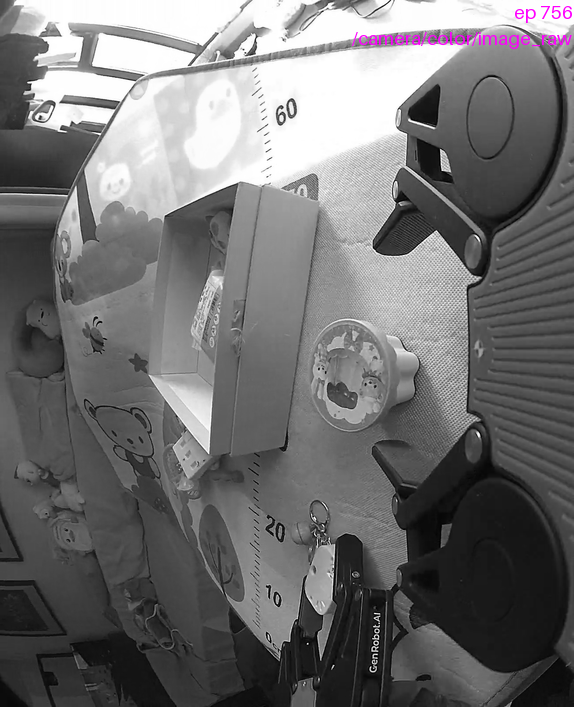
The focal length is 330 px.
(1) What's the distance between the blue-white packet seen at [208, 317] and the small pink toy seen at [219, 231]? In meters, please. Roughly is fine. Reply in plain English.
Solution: Close to 0.08 meters.
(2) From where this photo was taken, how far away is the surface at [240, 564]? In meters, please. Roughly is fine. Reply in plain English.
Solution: Looks like 0.35 meters.
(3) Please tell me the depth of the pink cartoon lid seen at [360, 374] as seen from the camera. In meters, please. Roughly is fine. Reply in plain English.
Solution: The pink cartoon lid seen at [360, 374] sits about 0.15 meters away.
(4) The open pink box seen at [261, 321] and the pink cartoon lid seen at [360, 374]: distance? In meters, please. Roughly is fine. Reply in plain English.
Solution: Around 0.10 meters.
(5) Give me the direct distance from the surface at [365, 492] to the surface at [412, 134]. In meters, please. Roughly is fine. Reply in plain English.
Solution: They're about 0.20 meters apart.
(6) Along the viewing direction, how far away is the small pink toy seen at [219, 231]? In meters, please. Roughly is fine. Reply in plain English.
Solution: Close to 0.28 meters.
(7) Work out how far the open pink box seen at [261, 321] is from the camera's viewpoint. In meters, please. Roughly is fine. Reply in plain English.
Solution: 0.23 meters or so.
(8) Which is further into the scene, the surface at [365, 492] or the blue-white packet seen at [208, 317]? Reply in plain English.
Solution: The blue-white packet seen at [208, 317] is more distant.
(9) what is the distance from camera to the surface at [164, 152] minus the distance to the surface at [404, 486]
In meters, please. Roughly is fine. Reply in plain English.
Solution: Depth difference is 0.31 meters.
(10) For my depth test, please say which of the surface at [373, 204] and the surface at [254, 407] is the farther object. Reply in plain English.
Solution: I'd go with the surface at [254, 407].
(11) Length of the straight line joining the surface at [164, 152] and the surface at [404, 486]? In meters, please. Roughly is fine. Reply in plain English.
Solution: I get 0.51 meters.
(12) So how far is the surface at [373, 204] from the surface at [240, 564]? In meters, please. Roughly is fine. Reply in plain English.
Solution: Estimated: 0.42 meters.
